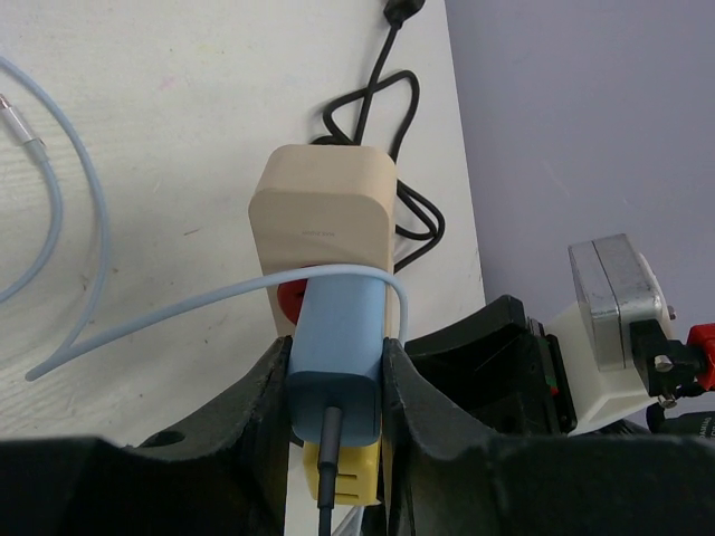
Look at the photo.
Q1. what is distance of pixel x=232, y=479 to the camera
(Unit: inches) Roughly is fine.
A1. 2

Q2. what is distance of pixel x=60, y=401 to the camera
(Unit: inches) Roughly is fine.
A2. 8

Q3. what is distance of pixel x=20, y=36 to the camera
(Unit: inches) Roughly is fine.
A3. 7

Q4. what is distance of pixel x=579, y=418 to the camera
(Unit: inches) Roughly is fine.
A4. 7

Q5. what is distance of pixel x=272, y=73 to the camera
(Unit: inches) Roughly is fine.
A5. 12

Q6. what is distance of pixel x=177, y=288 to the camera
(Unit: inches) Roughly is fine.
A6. 10

